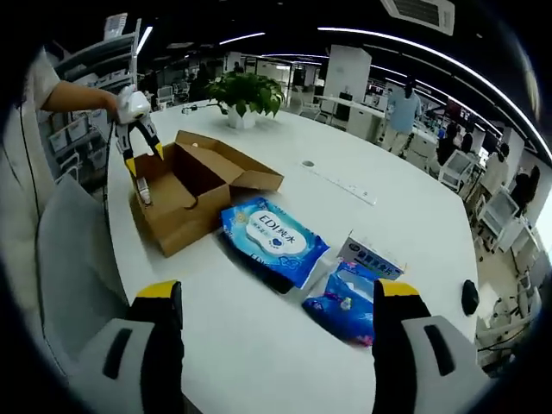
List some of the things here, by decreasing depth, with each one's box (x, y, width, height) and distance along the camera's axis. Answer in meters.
office chair: [157, 86, 17, 21], 3.780 m
office chair: [290, 91, 32, 30], 2.762 m
potted green plant: [207, 72, 78, 57], 0.674 m
white power strip: [301, 163, 76, 43], 0.480 m
cardboard box: [134, 131, 149, 126], 0.422 m
blue wet wipe pack: [221, 198, 108, 90], 0.299 m
cardboard box: [338, 232, 68, 48], 0.271 m
blue wet wipe pack: [303, 261, 76, 86], 0.191 m

